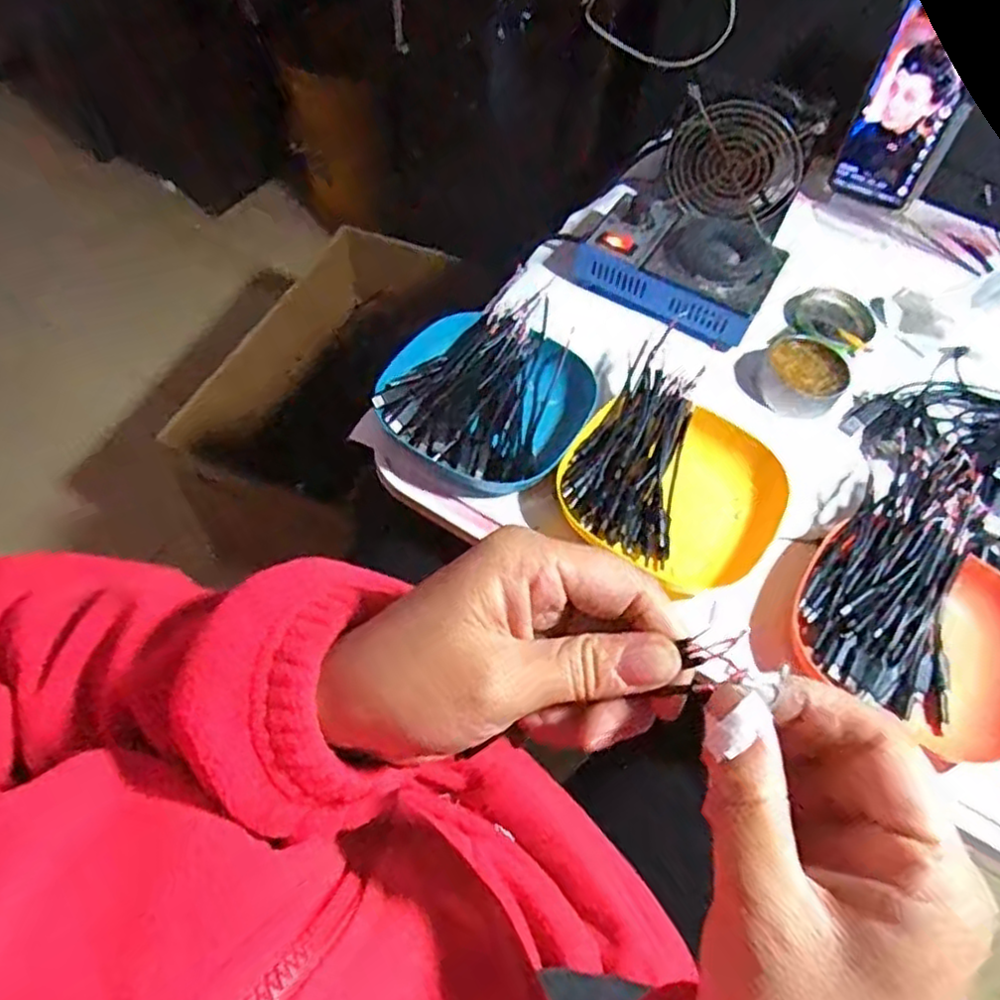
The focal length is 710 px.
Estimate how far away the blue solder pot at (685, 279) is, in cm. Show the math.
Edges: (577, 243), (750, 322)
Actual size ≈ 15.6 cm
Size in the image = √((750 - 577)² + (322 - 243)²) = 190 px
Depth = focal length × actual size / size in the image = 710 × 15.6 / 190 = 58.3 cm
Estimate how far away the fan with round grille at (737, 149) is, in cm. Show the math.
Edges: (765, 83), (718, 218)
Actual size ≈ 12.6 cm
Size in the image = √((765 - 718)² + (218 - 83)²) = 143 px
Depth = focal length × actual size / size in the image = 710 × 12.6 / 143 = 62.6 cm
